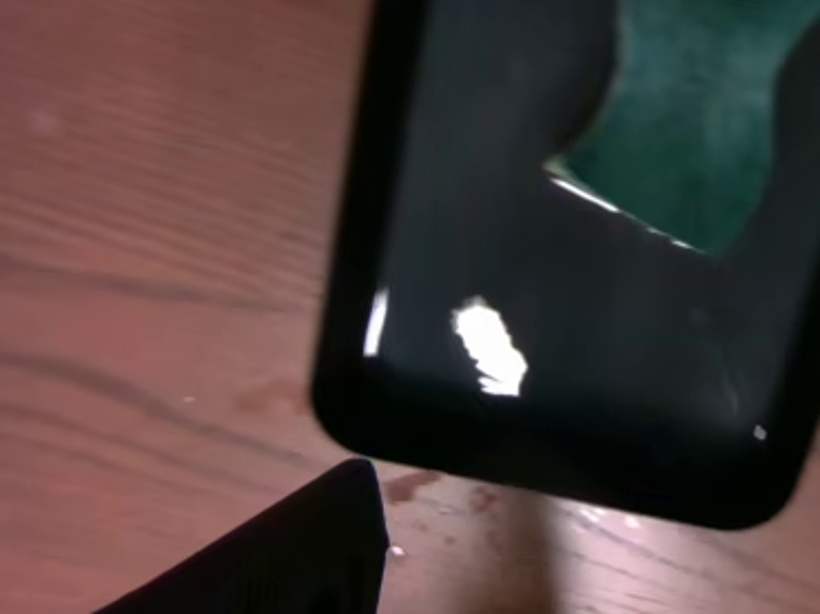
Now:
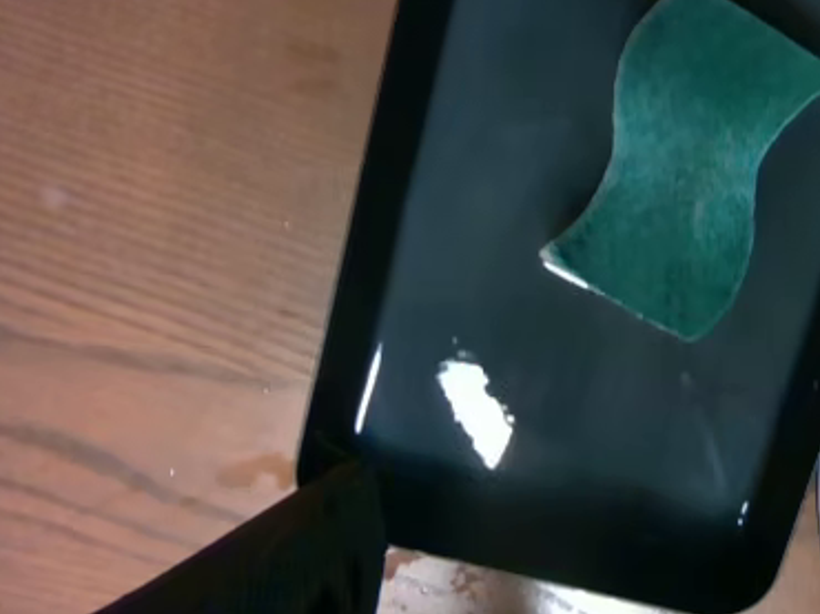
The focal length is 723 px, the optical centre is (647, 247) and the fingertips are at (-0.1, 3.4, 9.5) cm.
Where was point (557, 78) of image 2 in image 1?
out of view
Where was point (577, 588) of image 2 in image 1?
[595, 505]
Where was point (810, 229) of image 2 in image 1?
out of view
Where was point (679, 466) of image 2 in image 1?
[693, 386]
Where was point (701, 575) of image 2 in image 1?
[718, 492]
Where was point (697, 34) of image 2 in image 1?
out of view
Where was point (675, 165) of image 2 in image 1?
[687, 71]
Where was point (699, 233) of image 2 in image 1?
[713, 143]
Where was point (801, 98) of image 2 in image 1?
out of view
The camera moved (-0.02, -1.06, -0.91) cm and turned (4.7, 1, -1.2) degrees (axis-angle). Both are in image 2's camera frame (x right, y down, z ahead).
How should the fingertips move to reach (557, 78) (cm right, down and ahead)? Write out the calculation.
Same point in image 1: out of view, so can't triangulate
Depth by eye ≈ 27.8 cm
Right of the camera = (x - centre x) · depth / focal length = (557 - 647) · 27.8 / 723 = -3.5 cm
Down from the camera = (y - centre y) · depth / focal length = (78 - 247) · 27.8 / 723 = -6.5 cm
From the fingertips = (right, down, depth) - fingertips = (-3.5, -6.5, 27.8) - (-0.1, 3.4, 9.5) = (-3.4, -9.9, 18.3) cm
Between the fingers? no
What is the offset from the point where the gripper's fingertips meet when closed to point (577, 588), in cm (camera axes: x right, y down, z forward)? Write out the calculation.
Same point in image 1: (595, 505)
Lens distortion: small, but there's too little parallax to triangulate reliably
Depth by eye ≈ 28.8 cm
Right of the camera = (x - centre x) · depth / focal length = (577 - 647) · 28.8 / 723 = -2.8 cm
Down from the camera = (y - centre y) · depth / focal length = (588 - 247) · 28.8 / 723 = 13.6 cm
From the fingertips = (right, down, depth) - fingertips = (-2.8, 13.6, 28.8) - (-0.1, 3.4, 9.5) = (-2.7, 10.2, 19.3) cm
Between the fingers? no
